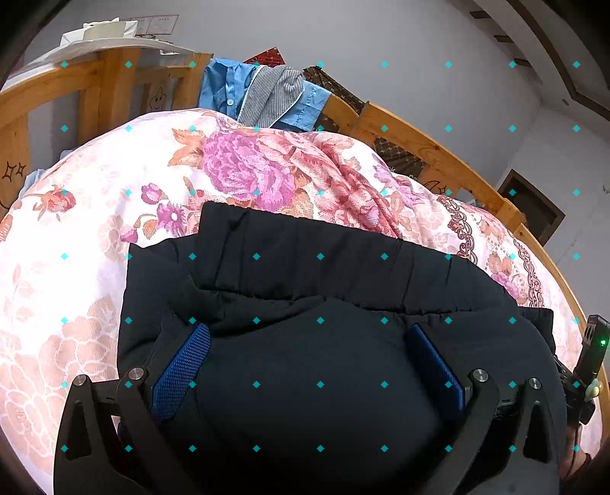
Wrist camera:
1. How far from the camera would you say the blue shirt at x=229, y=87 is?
Close to 54.2 cm.
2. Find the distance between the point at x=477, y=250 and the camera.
Around 27.9 cm.
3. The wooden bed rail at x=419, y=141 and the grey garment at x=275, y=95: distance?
It's about 47.4 cm.
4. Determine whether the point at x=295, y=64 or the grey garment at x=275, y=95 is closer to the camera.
Going with the grey garment at x=275, y=95.
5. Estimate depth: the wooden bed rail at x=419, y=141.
37.5 cm.
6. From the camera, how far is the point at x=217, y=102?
Approximately 58.7 cm.
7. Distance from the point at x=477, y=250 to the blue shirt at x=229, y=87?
I'd say 75.9 cm.
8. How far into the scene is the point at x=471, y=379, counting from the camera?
Maybe 6.1 cm.
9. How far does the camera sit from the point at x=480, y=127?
Its depth is about 163.5 cm.
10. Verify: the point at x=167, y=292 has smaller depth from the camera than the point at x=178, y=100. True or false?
True
